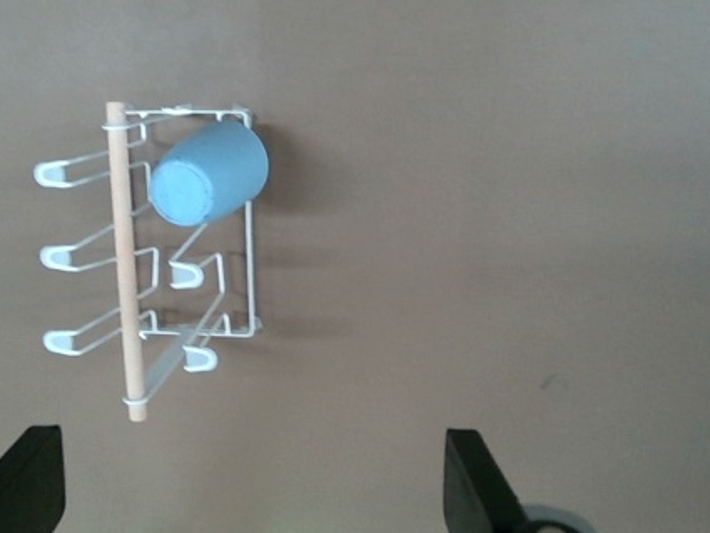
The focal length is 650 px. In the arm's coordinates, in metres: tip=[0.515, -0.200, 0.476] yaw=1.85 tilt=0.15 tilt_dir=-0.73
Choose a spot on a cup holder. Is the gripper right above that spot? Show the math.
Cup holder: at (124, 268)
Spot straight below the gripper: (346, 203)
Gap right in the picture ≈ -0.159 m
Gap up in the picture ≈ -0.025 m
Picture right, in the arm's axes = (cos(yaw), sin(yaw)) = (cos(1.85), sin(1.85)) = (-0.276, 0.961)
Picture up, in the arm's axes = (-sin(yaw), cos(yaw)) = (-0.961, -0.276)
Move = gap right × picture right + gap up × picture up = -0.159 × (-0.276, 0.961) + (-0.025) × (-0.961, -0.276) = (0.068, -0.146) m
Goal = tip + move = (0.515, -0.200) + (0.068, -0.146) = (0.583, -0.346) m
Length of the move = √(0.068² + (-0.146)²) = 0.161 m
Lined up (within 0.02 m)? 0.161 ≥ 0.02, so no
